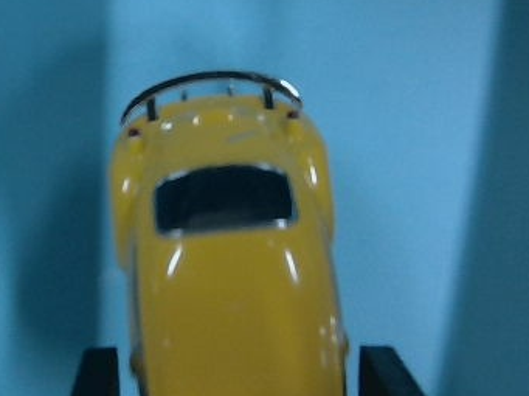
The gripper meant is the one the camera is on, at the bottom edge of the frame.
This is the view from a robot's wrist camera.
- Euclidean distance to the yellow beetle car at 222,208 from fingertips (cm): 5
